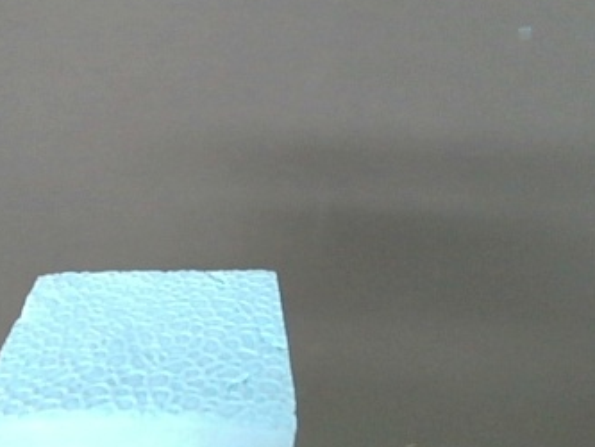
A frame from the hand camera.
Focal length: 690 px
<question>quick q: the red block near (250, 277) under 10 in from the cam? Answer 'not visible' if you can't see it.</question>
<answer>not visible</answer>
<question>Point to a blue block. Answer 'not visible' if you can't see it.</question>
<answer>(134, 374)</answer>
<question>How far off is the spot at pixel (283, 54) from the spot at pixel (317, 403)?</question>
<answer>About 11.9 in</answer>
<question>depth from camera for the spot at pixel (520, 253)</question>
<answer>About 22.8 in</answer>
